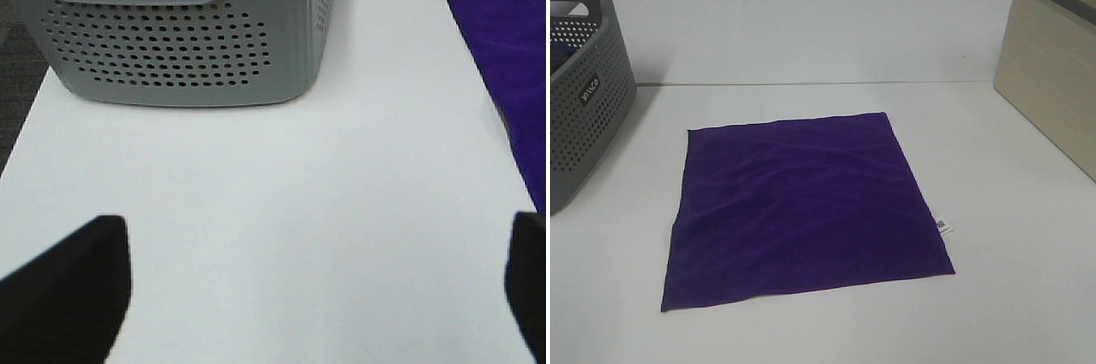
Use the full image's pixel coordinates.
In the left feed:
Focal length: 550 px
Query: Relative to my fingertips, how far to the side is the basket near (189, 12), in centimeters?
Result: About 8.7 centimeters left, I think.
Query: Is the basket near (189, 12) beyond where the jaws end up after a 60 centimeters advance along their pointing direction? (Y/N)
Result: N
